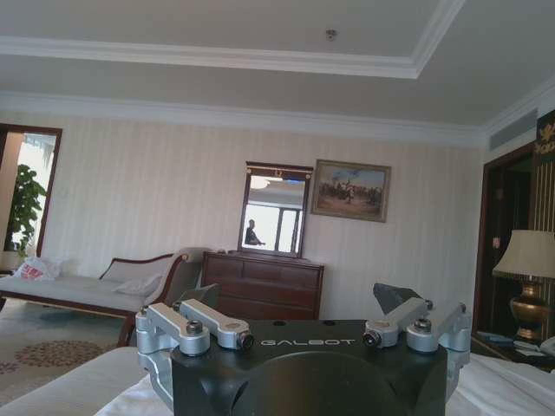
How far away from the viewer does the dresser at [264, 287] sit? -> The depth of the dresser at [264, 287] is 320 centimeters.
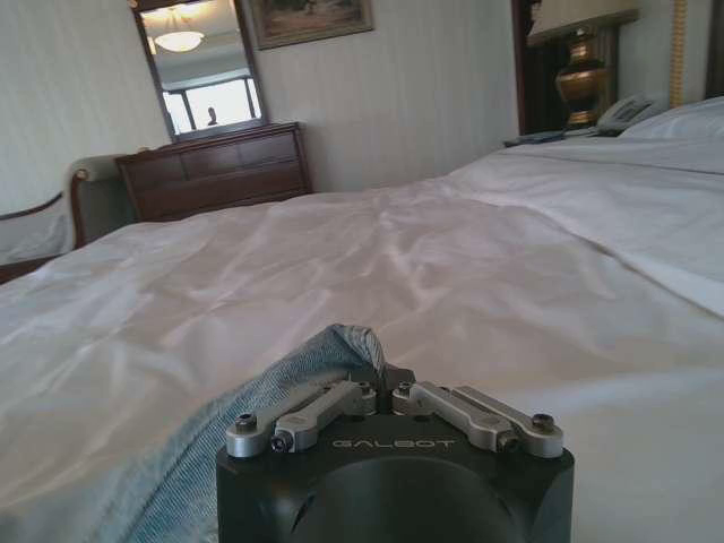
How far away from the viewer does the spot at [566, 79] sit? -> The depth of the spot at [566, 79] is 195 centimeters.
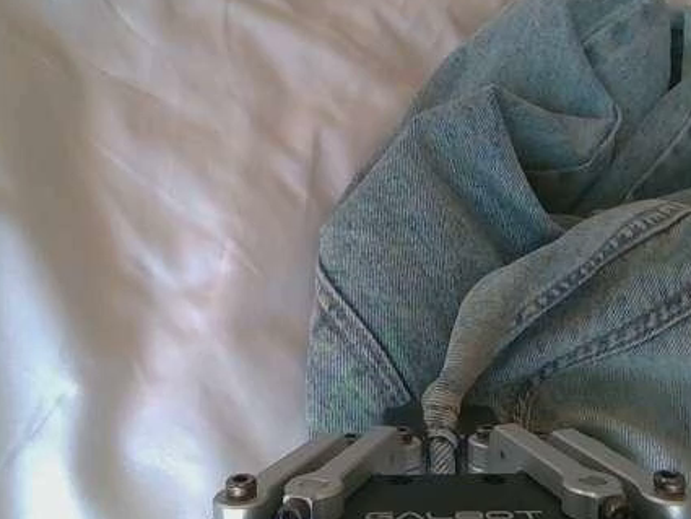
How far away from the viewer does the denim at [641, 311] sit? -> The depth of the denim at [641, 311] is 23 centimeters.
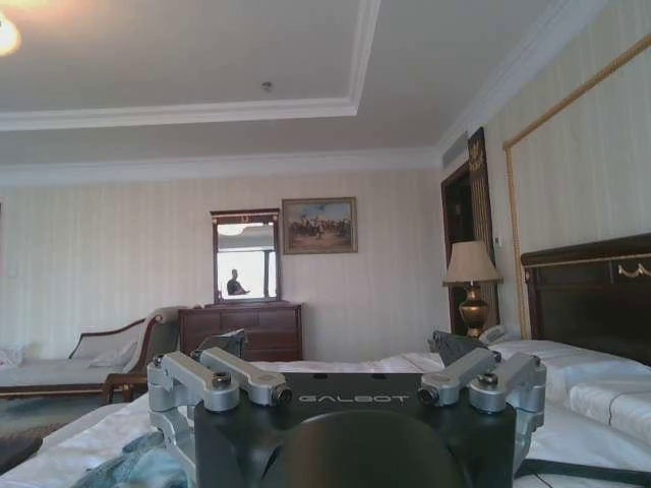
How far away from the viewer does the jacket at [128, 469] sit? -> The depth of the jacket at [128, 469] is 77 centimeters.
